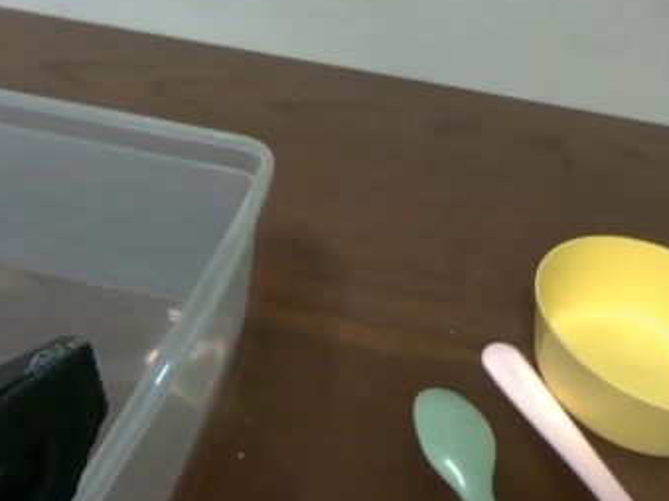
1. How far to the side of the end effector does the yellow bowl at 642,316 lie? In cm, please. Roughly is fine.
right by 14 cm
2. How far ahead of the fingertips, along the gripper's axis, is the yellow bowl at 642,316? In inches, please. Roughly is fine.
9 in
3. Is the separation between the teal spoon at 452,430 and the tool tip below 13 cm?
nope
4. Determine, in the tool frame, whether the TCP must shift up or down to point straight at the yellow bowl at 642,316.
down
